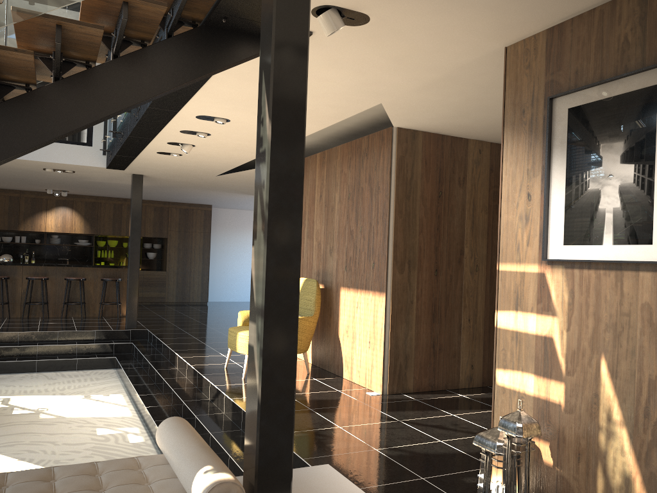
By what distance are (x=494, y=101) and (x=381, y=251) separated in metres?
1.84

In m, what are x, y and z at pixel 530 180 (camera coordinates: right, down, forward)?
(1.17, -0.43, 3.30)

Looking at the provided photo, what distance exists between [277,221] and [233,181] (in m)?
8.10

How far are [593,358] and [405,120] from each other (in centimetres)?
320

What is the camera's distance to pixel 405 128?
227 inches

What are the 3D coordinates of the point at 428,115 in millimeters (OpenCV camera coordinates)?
(926, -1276, 5248)

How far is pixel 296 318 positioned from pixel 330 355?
4.28 m

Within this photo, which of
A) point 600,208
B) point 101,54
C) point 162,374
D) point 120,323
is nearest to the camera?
point 600,208

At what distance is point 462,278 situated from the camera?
20.0 feet

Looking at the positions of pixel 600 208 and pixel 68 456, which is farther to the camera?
pixel 68 456

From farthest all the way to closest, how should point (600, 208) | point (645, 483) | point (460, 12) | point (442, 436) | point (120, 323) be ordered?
1. point (120, 323)
2. point (442, 436)
3. point (460, 12)
4. point (600, 208)
5. point (645, 483)

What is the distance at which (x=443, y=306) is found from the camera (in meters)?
6.00

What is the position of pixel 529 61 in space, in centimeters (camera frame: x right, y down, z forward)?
(118, -114, 335)

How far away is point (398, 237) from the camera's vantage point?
18.9 ft

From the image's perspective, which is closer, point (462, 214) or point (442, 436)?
point (442, 436)

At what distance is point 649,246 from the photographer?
2605mm

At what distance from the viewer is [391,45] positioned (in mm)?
3585

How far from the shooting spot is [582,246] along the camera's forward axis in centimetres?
293

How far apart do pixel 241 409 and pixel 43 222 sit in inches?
425

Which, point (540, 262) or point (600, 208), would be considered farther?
point (540, 262)

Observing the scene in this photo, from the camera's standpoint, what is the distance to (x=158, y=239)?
15612 mm

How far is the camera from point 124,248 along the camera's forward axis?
14857 mm

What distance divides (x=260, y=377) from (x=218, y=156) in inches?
228
